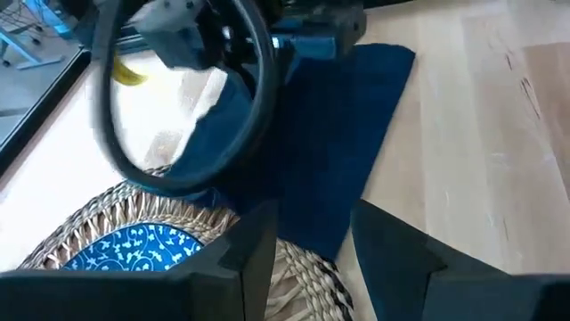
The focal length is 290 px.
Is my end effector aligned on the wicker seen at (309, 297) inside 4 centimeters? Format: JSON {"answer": false}
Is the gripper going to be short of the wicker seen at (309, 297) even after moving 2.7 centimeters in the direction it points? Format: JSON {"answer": true}
